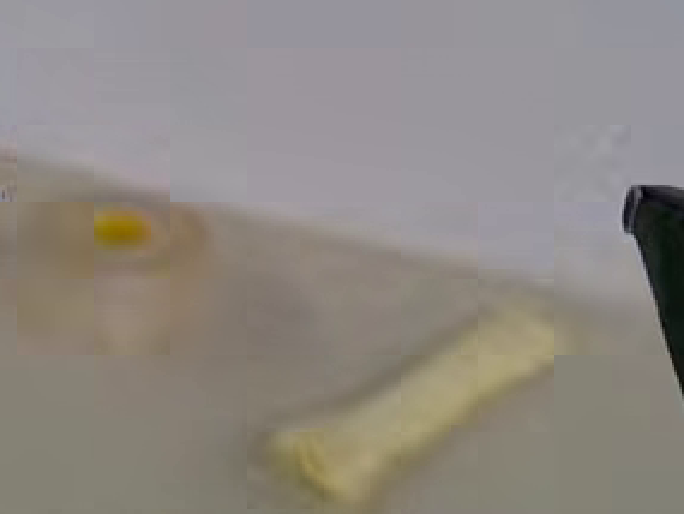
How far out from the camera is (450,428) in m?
0.49

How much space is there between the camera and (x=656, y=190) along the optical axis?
0.11m

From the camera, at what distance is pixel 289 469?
1.452 ft

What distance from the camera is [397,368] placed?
21.05 inches
